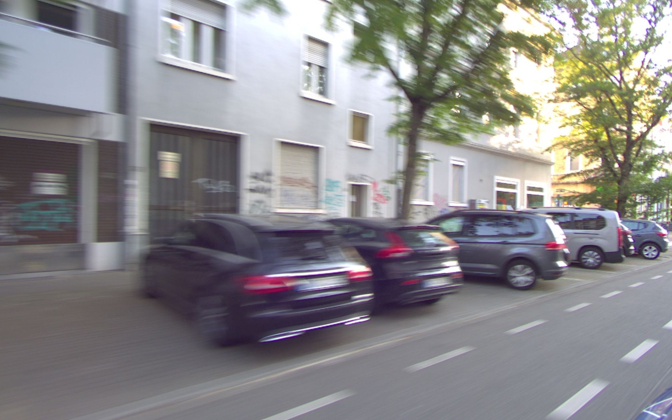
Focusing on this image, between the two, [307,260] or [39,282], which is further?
[39,282]

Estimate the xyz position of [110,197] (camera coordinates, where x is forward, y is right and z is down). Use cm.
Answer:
(893, -505, -27)

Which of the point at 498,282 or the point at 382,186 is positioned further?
the point at 382,186

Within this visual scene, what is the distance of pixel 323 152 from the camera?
12865mm

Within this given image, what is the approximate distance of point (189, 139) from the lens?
10.2 m

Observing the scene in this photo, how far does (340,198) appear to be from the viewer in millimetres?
13352

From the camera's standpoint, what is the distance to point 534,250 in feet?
27.2

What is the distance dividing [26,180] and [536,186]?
80.2ft

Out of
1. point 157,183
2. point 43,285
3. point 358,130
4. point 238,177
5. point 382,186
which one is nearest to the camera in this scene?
point 43,285

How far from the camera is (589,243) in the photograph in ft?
40.0

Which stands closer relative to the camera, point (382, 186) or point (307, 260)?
point (307, 260)

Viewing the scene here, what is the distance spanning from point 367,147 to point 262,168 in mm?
4299

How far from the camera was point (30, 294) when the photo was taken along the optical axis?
21.6ft

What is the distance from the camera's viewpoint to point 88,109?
7.50 meters

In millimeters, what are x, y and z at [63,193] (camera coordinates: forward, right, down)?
(8441, -5778, -344)

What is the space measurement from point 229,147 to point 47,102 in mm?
5149

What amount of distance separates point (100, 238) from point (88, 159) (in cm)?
169

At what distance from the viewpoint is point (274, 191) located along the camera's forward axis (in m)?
11.7

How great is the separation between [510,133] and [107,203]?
19.0 metres

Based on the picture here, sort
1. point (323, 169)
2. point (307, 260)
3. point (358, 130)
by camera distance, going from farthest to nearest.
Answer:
point (358, 130)
point (323, 169)
point (307, 260)

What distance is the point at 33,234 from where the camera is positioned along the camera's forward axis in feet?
26.6

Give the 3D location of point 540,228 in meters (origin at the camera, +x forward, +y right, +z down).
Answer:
(8.35, 4.29, 0.37)

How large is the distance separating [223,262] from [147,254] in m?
2.79
